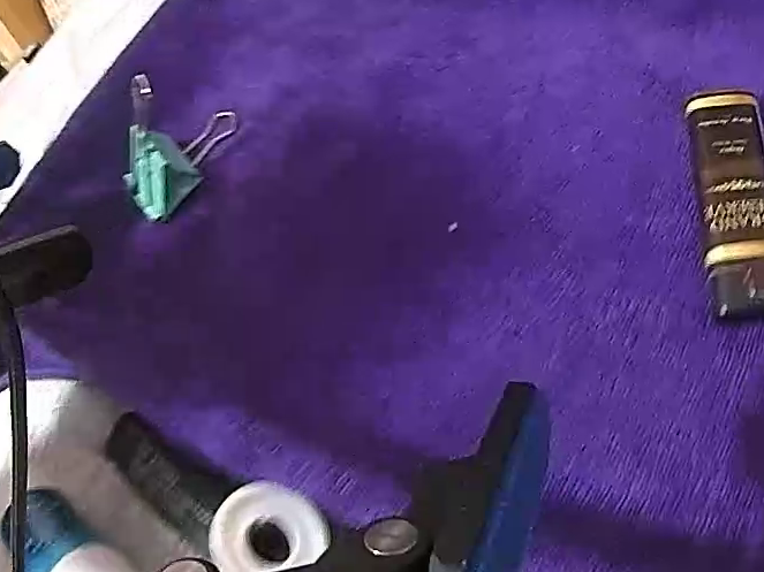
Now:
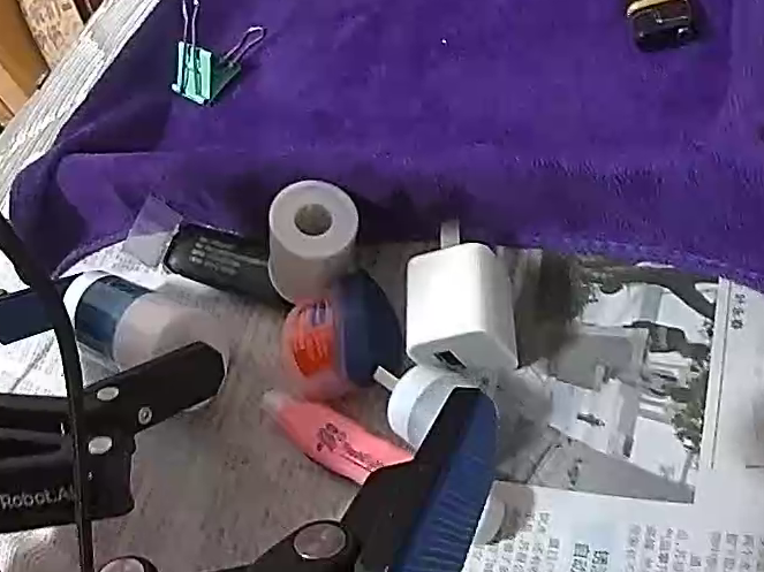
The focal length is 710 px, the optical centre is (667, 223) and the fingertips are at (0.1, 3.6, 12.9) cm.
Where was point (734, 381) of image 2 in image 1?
out of view
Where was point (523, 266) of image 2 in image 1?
out of view
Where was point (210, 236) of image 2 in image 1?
[153, 445]
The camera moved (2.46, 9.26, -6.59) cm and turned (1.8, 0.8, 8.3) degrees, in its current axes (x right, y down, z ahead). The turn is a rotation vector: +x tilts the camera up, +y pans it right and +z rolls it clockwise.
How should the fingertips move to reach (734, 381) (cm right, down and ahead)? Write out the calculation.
Same point in image 1: out of view, so can't triangulate
Depth ≈ 18.2 cm
Right of the camera = (x − centre x) × depth ÷ focal length = (734 − 667) × 18.2 ÷ 710 = 1.7 cm
Down from the camera = (y − centre y) × depth ÷ focal length = (381 − 223) × 18.2 ÷ 710 = 4.1 cm
Offset = (right, down, depth) − fingertips = (1.7, 4.1, 18.2) − (0.1, 3.6, 12.9) = (1.6, 0.5, 5.3) cm
Would the fingertips close on that exact spot? no
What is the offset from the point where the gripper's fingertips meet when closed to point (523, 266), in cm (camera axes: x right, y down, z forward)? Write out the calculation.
Same point in image 1: out of view, so can't triangulate
Depth ≈ 21.4 cm
Right of the camera = (x − centre x) × depth ÷ focal length = (523 − 667) × 21.4 ÷ 710 = -4.3 cm
Down from the camera = (y − centre y) × depth ÷ focal length = (266 − 223) × 21.4 ÷ 710 = 1.3 cm
Offset = (right, down, depth) − fingertips = (-4.3, 1.3, 21.4) − (0.1, 3.6, 12.9) = (-4.4, -2.3, 8.5) cm
Would the fingertips close on that exact spot? no
